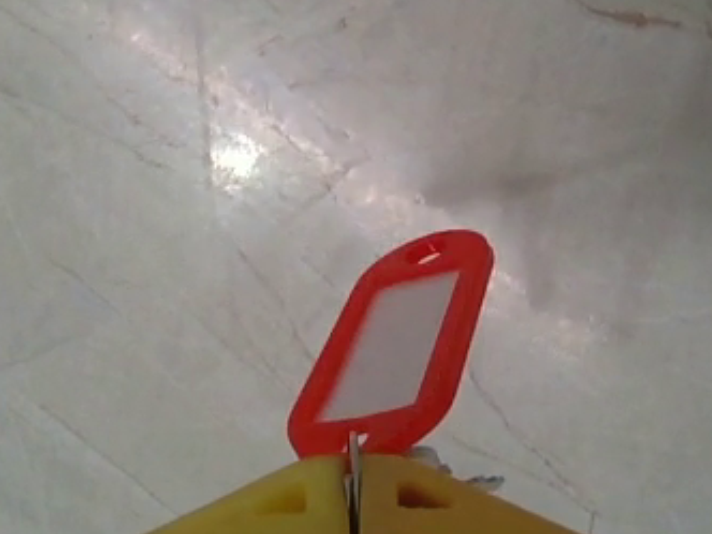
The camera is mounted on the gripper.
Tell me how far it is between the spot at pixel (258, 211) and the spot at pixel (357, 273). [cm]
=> about 2.1 cm
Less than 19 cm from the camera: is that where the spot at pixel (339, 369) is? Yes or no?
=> yes
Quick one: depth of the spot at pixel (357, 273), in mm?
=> about 153 mm
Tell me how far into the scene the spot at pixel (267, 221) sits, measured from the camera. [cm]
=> about 15.4 cm
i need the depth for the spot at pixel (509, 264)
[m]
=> about 0.143 m
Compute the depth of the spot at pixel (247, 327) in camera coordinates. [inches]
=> about 6.5 in
